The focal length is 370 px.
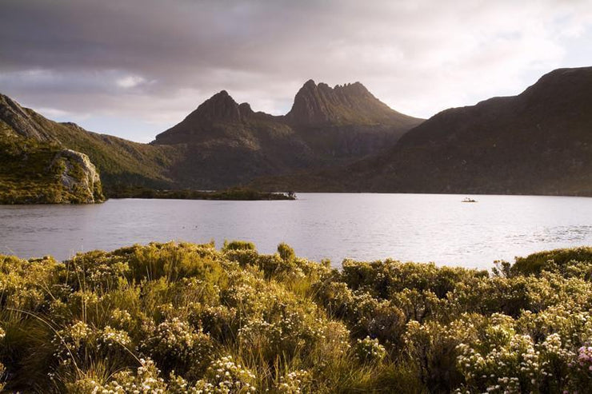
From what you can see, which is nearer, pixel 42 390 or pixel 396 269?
pixel 42 390

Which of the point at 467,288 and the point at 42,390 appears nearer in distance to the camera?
the point at 42,390

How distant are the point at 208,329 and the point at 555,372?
6.16 meters

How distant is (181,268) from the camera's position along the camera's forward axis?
40.0 feet

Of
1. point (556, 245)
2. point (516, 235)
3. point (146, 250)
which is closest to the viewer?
point (146, 250)

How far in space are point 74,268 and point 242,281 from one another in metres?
6.01

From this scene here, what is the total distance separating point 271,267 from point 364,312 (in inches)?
261

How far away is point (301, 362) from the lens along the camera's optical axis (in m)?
6.40

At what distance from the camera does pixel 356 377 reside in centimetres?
597

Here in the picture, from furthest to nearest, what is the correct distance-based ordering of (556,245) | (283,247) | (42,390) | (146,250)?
(556,245)
(283,247)
(146,250)
(42,390)

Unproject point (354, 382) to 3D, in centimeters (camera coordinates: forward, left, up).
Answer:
(577, -90, -287)

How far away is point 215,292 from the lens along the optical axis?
9.66 metres

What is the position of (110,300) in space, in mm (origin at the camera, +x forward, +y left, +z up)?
(8453, 4192, -2336)

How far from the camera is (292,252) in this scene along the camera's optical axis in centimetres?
1952

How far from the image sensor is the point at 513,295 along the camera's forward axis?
11.0m

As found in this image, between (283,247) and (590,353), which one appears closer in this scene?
(590,353)

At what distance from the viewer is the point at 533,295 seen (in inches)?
393

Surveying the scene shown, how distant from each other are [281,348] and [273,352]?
180 millimetres

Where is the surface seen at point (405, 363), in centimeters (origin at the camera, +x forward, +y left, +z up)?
(691, -202, -308)

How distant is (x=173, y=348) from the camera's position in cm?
649

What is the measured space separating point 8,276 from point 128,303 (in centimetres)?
440

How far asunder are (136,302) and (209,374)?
3810 millimetres

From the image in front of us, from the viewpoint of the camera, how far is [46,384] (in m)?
6.14
